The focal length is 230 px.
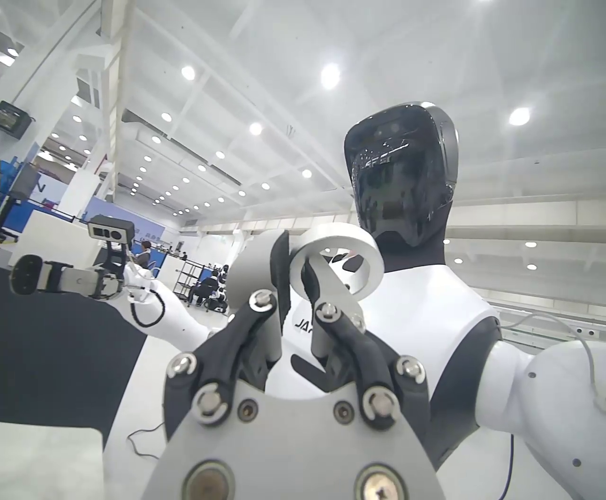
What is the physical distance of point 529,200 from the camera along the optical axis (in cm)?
512.1

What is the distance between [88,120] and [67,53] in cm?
235.2

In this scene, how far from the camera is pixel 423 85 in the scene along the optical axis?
13.233ft

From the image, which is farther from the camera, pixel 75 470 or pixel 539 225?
pixel 539 225

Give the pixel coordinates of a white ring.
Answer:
(339, 233)

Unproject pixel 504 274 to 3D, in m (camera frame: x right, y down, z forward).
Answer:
(6.553, 0.663, 6.754)

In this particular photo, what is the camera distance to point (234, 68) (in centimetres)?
461.3

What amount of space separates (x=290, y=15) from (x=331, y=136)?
2.503 m

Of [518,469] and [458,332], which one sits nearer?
[458,332]

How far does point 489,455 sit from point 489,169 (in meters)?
5.590

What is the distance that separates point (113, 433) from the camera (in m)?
1.314

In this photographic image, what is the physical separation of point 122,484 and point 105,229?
4.884 ft

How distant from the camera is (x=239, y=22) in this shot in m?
3.796

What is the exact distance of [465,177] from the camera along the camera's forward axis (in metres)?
5.460

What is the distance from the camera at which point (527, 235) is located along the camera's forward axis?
5270mm

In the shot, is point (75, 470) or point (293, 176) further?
point (293, 176)

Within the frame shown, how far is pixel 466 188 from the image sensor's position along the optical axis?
5759 millimetres

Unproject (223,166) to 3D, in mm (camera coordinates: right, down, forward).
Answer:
(-2451, -2946, 7667)
